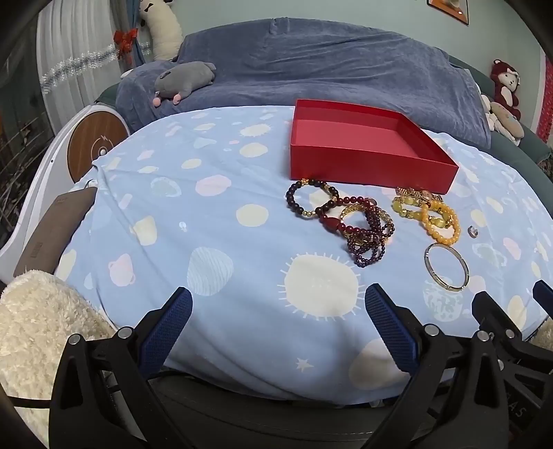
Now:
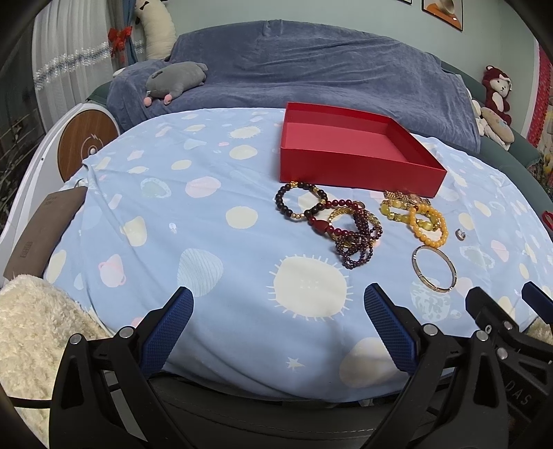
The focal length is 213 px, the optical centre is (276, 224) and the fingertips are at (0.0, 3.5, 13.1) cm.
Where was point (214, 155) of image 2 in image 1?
[225, 153]
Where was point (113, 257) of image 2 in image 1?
[123, 257]
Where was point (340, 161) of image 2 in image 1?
[351, 158]
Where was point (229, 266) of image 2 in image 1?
[239, 264]
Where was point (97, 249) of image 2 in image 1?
[107, 248]
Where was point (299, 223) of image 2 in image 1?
[310, 221]
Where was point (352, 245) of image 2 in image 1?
[363, 243]
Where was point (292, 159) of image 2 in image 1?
[303, 155]
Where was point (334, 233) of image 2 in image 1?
[346, 231]
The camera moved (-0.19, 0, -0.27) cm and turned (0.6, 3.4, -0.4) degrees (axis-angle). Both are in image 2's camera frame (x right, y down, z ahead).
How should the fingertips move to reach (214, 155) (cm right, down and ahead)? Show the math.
Match in image 1: (225, 153)
Lens distortion: small
With the camera's turn undone = (225, 153) rotated by (-0.6, -3.4, 0.4) degrees = (212, 154)
Parallax in x = 212 - 214 = -2 px, too small to triangulate
Depth by eye: about 32.3 cm
Right of the camera: about -10.1 cm
Down from the camera: about -11.2 cm
Offset = (right, down, depth) - fingertips = (-10.1, -11.2, 32.3) - (0.0, 3.5, 13.1) = (-10.1, -14.7, 19.2) cm
Would closing now pinch that exact spot? no
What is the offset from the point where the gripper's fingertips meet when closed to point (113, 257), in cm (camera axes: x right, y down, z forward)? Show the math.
Match in image 1: (123, 257)
Lens distortion: too large to triangulate
Depth by eye: about 16.8 cm
Right of the camera: about -16.6 cm
Down from the camera: about 3.4 cm
Offset = (right, down, depth) - fingertips = (-16.6, 3.4, 16.8) - (0.0, 3.5, 13.1) = (-16.6, -0.1, 3.7) cm
Would closing now pinch that exact spot? no
